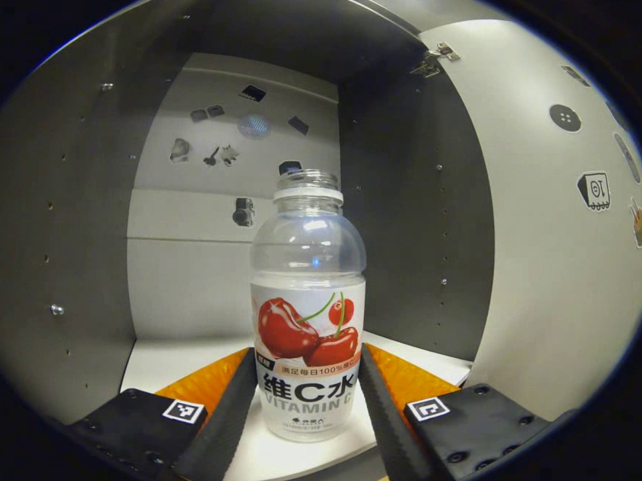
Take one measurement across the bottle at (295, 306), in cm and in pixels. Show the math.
True size ≈ 5.6 cm
Edge pixels: (252, 306), (364, 306)
Size in the image = 364 − 252 = 112 px
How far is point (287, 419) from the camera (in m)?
0.102
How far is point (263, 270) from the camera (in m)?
0.112
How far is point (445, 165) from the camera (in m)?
0.241
